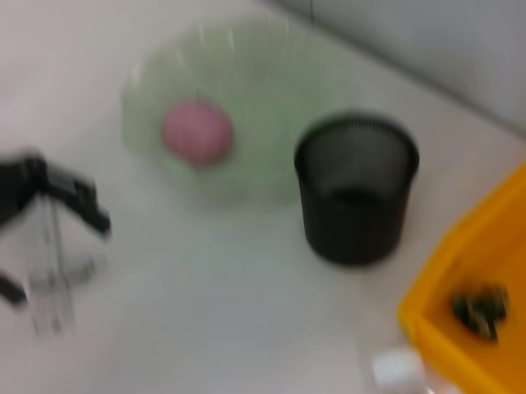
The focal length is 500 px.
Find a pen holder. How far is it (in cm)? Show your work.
Pixel: (355, 190)
Edges: (331, 261), (368, 114)
Size in pixels = √((368 − 331)² + (261 − 114)²) = 152 px
True size ≈ 11.6 cm
Depth = focal length × true size ÷ size in pixels = 500 × 11.6 ÷ 152 = 38.2 cm
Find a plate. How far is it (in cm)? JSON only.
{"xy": [246, 107], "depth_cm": 51.8}
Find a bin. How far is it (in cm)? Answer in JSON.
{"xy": [460, 327], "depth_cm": 35.1}
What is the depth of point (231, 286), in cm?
40.1
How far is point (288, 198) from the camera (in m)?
0.446
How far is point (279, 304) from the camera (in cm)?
38.7
